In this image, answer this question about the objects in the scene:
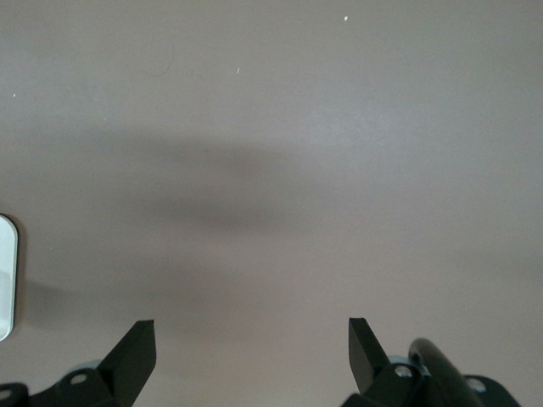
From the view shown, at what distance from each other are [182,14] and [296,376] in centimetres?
56.8

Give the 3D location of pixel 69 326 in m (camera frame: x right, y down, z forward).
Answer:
(-0.337, 0.201, 0.539)

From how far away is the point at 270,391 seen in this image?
21.39 inches

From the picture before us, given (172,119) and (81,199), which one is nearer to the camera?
(172,119)

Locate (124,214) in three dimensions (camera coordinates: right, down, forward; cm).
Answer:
(-22.6, 1.4, 49.5)

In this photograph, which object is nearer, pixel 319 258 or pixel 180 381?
pixel 319 258

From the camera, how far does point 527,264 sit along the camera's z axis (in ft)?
1.561

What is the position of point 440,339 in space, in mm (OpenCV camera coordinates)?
(261, 211, 508)

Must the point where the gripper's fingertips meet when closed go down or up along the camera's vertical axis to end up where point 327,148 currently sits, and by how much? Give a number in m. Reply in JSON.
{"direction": "up", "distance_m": 0.138}

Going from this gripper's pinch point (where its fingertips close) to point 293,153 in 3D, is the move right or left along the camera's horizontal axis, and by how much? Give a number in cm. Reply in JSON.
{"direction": "right", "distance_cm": 3.8}

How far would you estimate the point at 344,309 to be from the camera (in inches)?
19.94

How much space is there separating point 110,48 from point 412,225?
1.611 feet

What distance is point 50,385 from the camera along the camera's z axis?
0.564 meters

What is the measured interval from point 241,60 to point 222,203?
0.657 ft

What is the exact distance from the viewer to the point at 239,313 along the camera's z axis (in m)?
0.517

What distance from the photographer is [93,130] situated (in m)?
0.471

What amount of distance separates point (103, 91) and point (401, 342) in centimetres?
58.3

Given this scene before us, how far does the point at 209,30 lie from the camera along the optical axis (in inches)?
17.14

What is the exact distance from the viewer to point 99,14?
0.439 meters

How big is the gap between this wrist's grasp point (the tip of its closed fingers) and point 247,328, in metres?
0.385

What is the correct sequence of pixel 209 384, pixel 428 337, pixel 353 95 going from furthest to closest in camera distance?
1. pixel 209 384
2. pixel 428 337
3. pixel 353 95

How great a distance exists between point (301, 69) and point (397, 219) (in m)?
0.249

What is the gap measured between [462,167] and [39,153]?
0.612 meters

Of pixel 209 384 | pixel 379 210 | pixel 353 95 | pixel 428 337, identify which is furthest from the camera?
pixel 209 384

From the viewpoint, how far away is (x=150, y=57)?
0.446 meters

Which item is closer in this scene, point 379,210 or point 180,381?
point 379,210

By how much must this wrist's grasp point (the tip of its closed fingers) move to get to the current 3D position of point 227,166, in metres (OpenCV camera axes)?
(-0.055, -0.115, 0.308)
